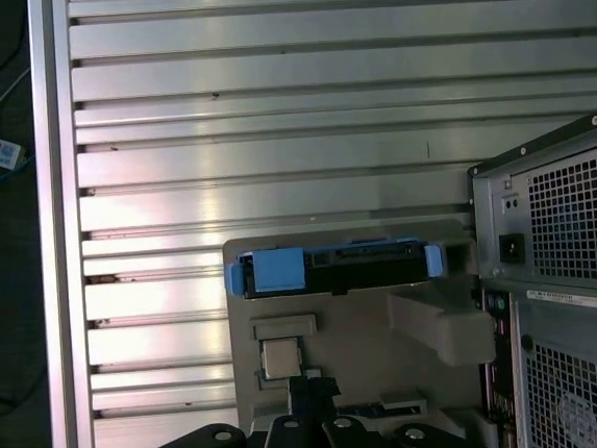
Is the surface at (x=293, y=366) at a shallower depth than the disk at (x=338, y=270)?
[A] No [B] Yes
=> A
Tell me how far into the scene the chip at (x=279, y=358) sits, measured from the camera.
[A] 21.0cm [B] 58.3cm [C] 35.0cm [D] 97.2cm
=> C
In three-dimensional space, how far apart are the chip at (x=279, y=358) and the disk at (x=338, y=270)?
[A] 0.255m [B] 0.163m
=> B
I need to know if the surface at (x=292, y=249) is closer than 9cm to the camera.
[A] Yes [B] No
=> B
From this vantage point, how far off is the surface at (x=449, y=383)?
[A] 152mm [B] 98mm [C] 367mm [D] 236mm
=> C
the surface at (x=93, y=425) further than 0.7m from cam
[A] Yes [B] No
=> B
